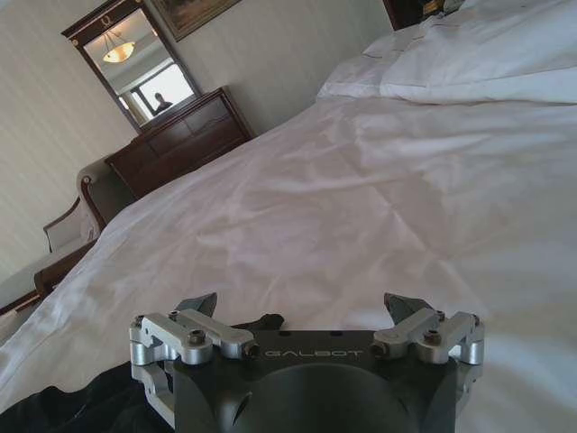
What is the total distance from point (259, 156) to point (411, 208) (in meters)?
0.664

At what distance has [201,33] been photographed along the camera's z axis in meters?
3.068

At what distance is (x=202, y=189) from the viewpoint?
1028 mm

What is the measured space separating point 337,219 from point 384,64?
0.759 m

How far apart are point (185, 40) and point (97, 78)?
2.774ft

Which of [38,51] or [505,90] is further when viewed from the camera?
[38,51]

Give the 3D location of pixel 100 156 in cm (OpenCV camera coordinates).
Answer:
(-177.9, -61.8, 340.7)

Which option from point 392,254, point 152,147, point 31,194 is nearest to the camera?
point 392,254

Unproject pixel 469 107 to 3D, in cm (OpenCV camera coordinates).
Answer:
(28.0, -17.0, 53.0)

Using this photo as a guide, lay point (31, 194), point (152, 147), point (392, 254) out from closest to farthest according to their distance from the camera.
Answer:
point (392, 254)
point (152, 147)
point (31, 194)

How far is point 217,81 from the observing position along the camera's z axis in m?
3.222

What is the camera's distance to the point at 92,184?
2.776 metres

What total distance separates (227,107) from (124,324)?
8.413 ft

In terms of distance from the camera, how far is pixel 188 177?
4.492ft

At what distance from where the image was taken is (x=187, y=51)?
3114 mm

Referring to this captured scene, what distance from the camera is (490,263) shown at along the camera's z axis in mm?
275

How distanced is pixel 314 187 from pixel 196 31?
3.017 m

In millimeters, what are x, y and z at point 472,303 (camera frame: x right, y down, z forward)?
(135, 59, 251)

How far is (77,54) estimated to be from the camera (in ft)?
10.053

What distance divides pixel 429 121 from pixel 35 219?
4123 millimetres

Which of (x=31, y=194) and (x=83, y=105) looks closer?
(x=83, y=105)

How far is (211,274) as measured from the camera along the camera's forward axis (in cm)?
54.6

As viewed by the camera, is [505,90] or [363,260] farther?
[505,90]
